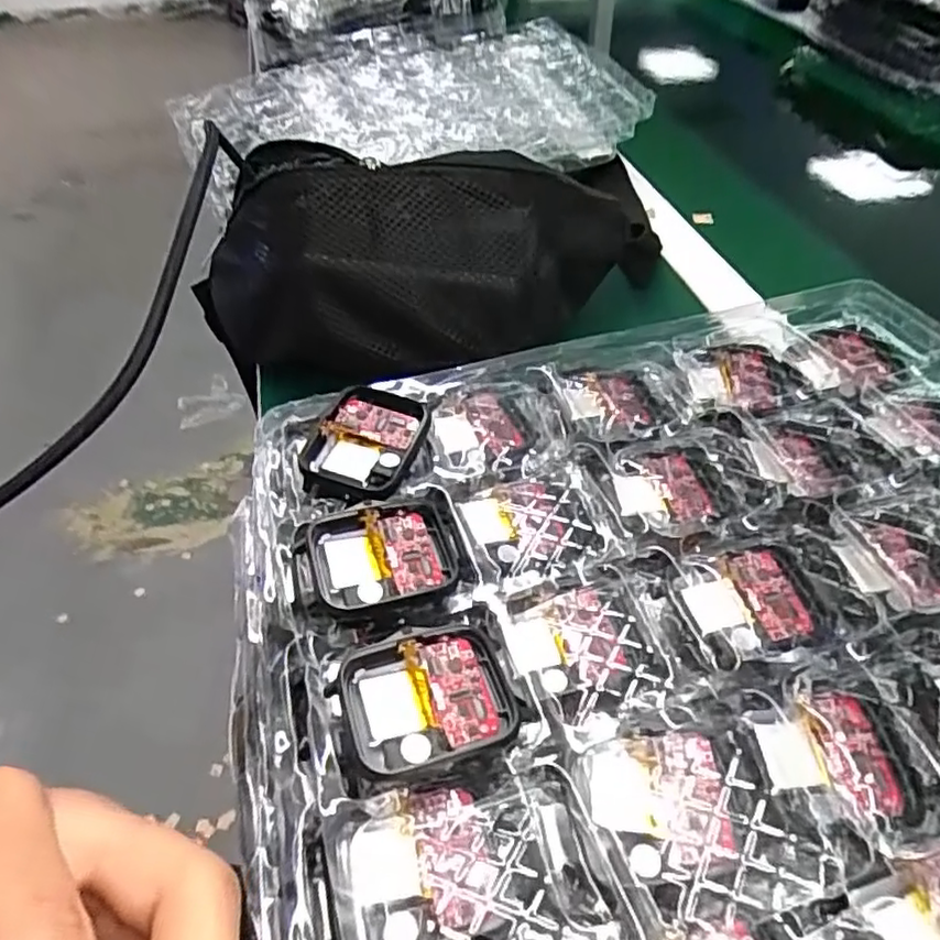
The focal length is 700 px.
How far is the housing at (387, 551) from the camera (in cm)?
22.3
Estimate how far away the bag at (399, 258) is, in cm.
43.0
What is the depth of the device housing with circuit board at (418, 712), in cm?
19.0
